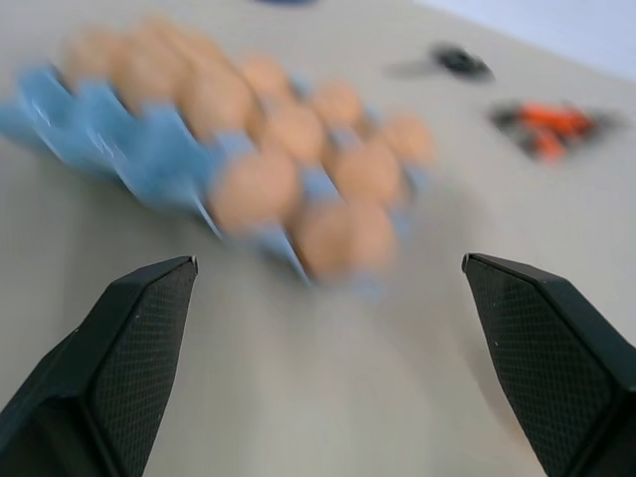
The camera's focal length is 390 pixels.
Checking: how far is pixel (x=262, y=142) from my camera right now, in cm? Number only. 19.6
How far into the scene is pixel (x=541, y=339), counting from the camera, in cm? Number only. 7.0
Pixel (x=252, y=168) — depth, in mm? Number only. 181
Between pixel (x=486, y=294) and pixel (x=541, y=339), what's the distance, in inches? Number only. 0.9
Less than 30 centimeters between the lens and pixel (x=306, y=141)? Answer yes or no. Yes.
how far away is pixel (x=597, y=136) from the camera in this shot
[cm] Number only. 35.9
